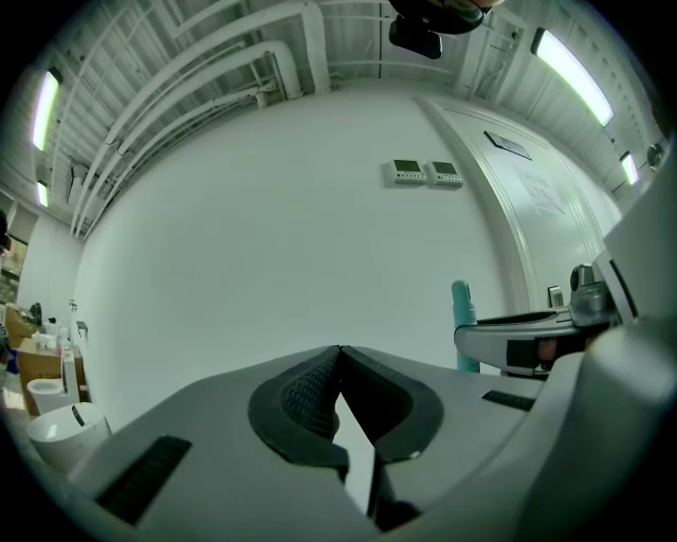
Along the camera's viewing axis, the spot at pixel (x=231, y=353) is 29 centimetres out.
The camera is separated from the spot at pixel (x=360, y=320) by 28 centimetres.
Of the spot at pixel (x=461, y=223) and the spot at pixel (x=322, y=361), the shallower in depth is the spot at pixel (x=322, y=361).
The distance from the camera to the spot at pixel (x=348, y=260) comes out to 32 centimetres.
